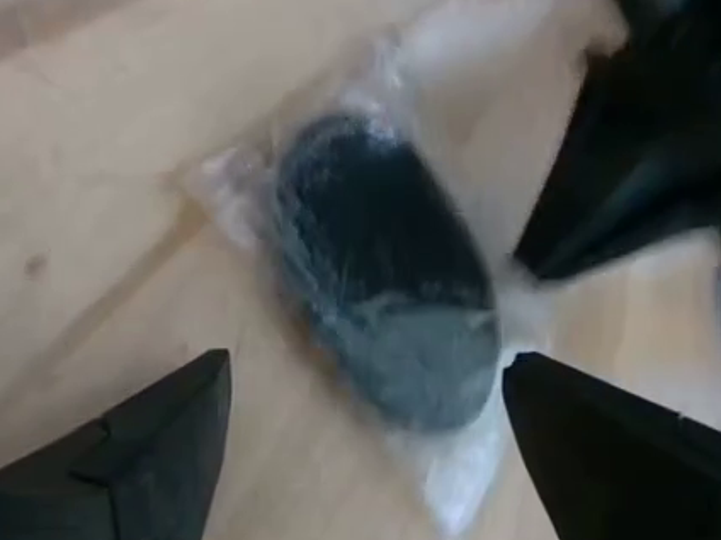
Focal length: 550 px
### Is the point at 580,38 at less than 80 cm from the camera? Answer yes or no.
yes

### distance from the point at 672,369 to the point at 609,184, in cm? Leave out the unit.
22.6

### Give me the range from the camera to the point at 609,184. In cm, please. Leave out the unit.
16.6

